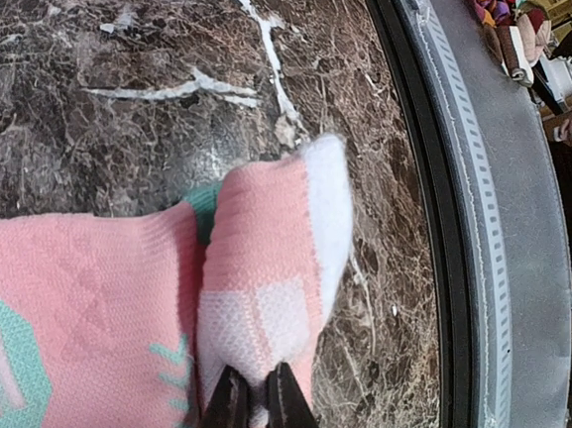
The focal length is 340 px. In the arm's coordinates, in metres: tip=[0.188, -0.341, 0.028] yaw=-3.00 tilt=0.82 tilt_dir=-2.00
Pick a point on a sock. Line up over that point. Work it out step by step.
Sock: pixel (279, 249)
Where the gripper would land: (228, 363)
Error right in the image ≈ -0.005 m, after correcting for the viewing angle (in raw pixels, the point is right of the landing spot)
Error up in the image ≈ 0.037 m
Image right, in the arm's axes = (cos(yaw), sin(yaw)) = (cos(-3.00), sin(-3.00)) = (-0.990, -0.141)
Image up, in the arm's axes = (-sin(yaw), cos(yaw)) = (0.141, -0.990)
Move = error right * image right + error up * image up = -0.005 * (-0.990, -0.141) + 0.037 * (0.141, -0.990) = (0.010, -0.036) m
New position = tip + move = (0.188, -0.341) + (0.010, -0.036) = (0.198, -0.377) m
Length of the move = sqrt(0.010^2 + (-0.036)^2) = 0.037 m
Already lined up (within 0.02 m)? 0.037 >= 0.02, so no
